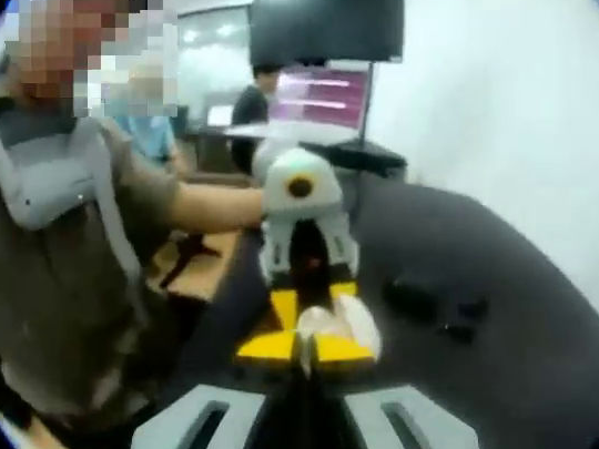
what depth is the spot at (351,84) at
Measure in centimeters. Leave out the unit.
67.2
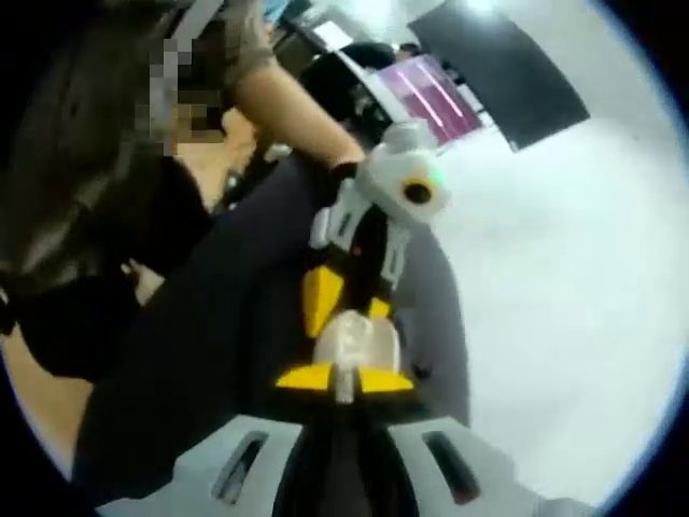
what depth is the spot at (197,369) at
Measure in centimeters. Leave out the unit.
9.0
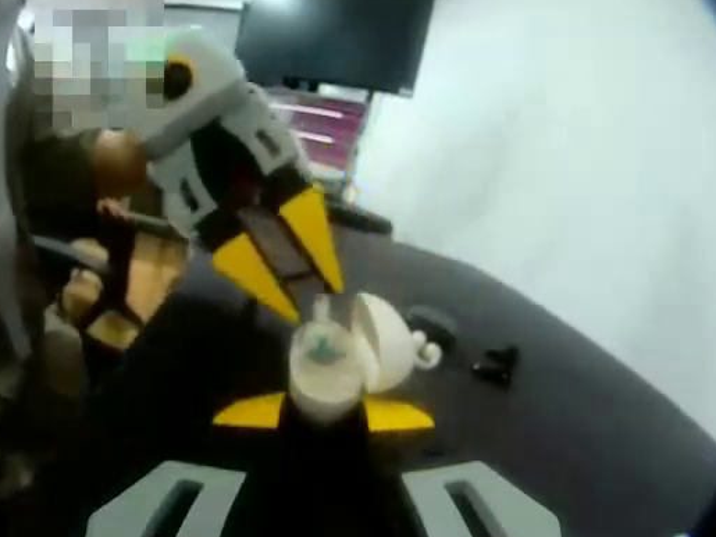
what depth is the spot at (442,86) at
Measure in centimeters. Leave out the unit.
118.4
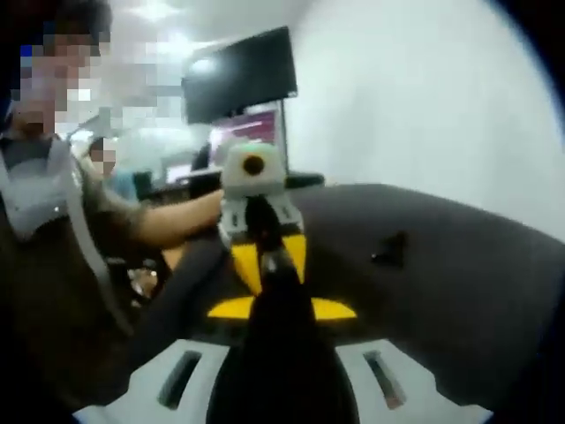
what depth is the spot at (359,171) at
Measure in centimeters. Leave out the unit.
95.0
